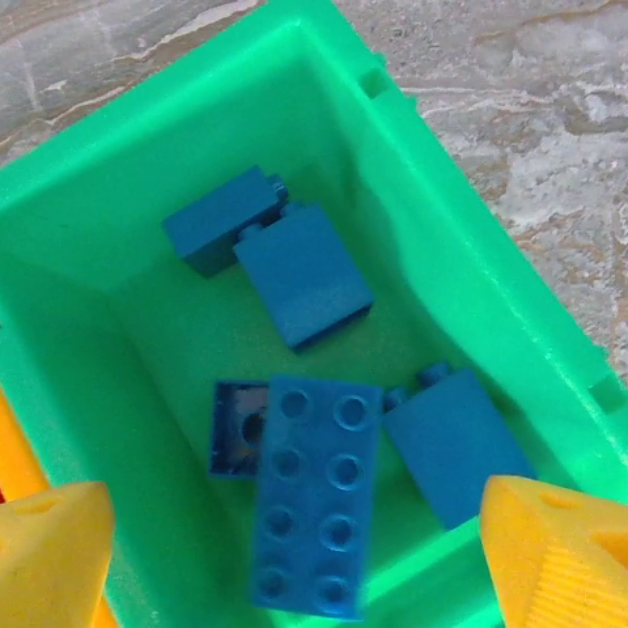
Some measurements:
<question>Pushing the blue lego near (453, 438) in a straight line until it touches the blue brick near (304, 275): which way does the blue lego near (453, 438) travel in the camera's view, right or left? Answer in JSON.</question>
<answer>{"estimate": "left"}</answer>
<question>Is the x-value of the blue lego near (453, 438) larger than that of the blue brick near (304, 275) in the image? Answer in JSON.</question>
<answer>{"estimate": "yes"}</answer>
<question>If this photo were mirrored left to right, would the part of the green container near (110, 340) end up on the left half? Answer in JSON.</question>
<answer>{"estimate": "no"}</answer>
